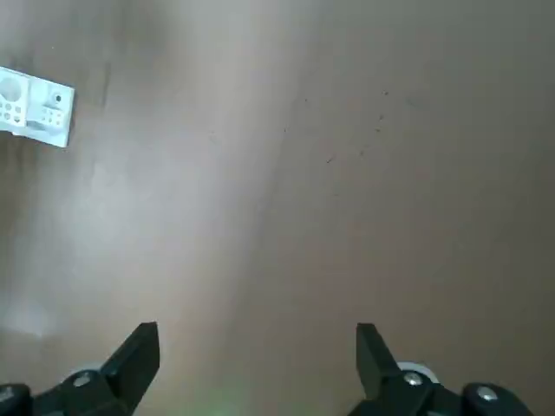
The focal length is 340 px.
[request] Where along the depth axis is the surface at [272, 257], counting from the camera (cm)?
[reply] roughly 57.7 cm
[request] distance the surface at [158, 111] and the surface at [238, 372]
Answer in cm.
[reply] roughly 48.8 cm
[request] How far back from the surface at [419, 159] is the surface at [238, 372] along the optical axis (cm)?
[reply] roughly 10.4 cm
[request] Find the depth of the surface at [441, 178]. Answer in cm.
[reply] roughly 52.8 cm
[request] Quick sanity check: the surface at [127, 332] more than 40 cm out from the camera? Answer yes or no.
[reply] yes
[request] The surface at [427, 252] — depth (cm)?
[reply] roughly 55.3 cm
